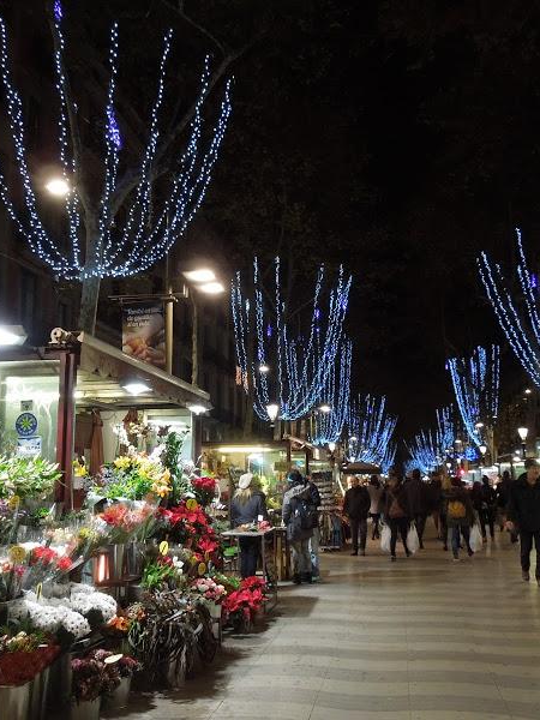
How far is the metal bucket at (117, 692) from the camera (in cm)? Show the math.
Edge pixels: (122, 677), (115, 710)
Physical size ≈ 25.6 cm
Size in pixels = sqrt((122 - 115)^2 + (710 - 677)^2) = 34 px
Focal length ≈ 760 px
Distance from the camera = focal length * physical size / size in pixels = 760 * 25.6 / 34 = 572.2 cm
